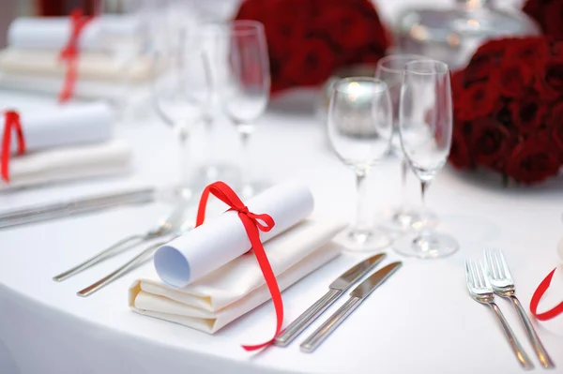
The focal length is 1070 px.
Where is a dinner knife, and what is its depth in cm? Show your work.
Pixel: (327, 299)
Endpoints: (276, 345), (384, 253)
Span in the image = √((384 − 276)² + (345 − 253)²) = 142 px
Real span ≈ 12.4 cm
Depth = focal length × real span ÷ span in the image = 1070 × 12.4 ÷ 142 = 93.4 cm
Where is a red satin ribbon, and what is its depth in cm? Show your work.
Pixel: (255, 242)
Endpoints: (221, 182), (280, 330)
Span in the image = √((280 − 221)² + (330 − 182)²) = 159 px
Real span ≈ 14.0 cm
Depth = focal length × real span ÷ span in the image = 1070 × 14.0 ÷ 159 = 94.2 cm
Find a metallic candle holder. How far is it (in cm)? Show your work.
Pixel: (352, 120)
Endpoints: (346, 67), (352, 134)
Span in the image = √((352 − 346)² + (134 − 67)²) = 67 px
Real span ≈ 6.6 cm
Depth = focal length × real span ÷ span in the image = 1070 × 6.6 ÷ 67 = 105.4 cm
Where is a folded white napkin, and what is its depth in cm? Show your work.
Pixel: (237, 279)
Endpoints: (136, 311), (344, 225)
Span in the image = √((344 − 136)² + (311 − 225)²) = 225 px
Real span ≈ 19.3 cm
Depth = focal length × real span ÷ span in the image = 1070 × 19.3 ÷ 225 = 91.8 cm
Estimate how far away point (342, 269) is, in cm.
99.3
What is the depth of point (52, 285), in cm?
96.7
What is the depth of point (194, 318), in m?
0.896
